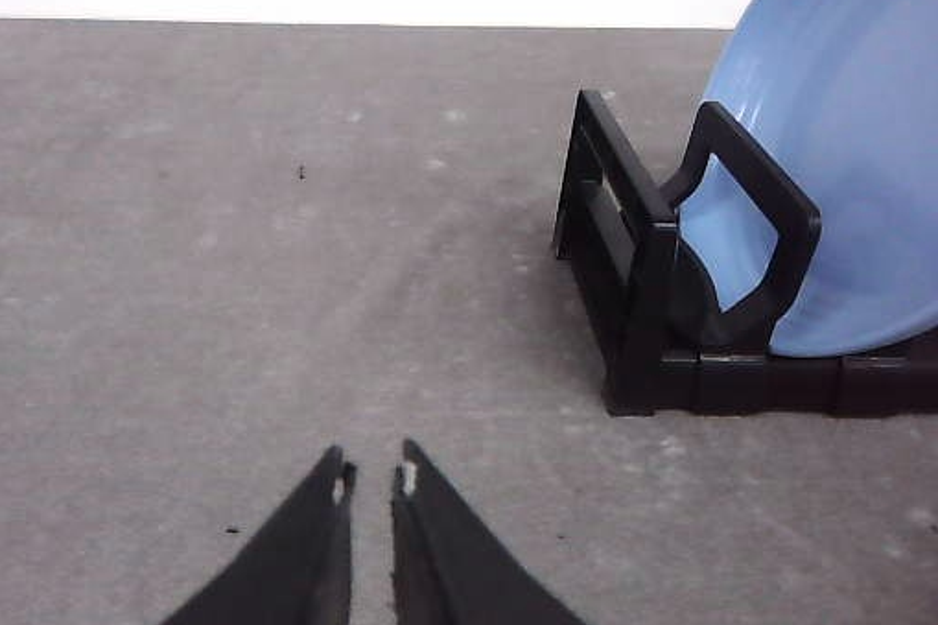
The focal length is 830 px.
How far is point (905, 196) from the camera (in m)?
0.299
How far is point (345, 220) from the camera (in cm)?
42.6
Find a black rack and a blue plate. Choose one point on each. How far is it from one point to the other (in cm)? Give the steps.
Black rack: at (675, 353), depth ≈ 30.4 cm
Blue plate: at (826, 69), depth ≈ 35.8 cm
Gap in the image plane ≈ 14.2 cm
Depth gap = 35.8 - 30.4 = 5.4 cm
Distance = sqrt(gap in the image plane^2 + depth gap^2) = sqrt(14.2^2 + 5.4^2) = 15.2 cm
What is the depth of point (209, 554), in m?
0.251
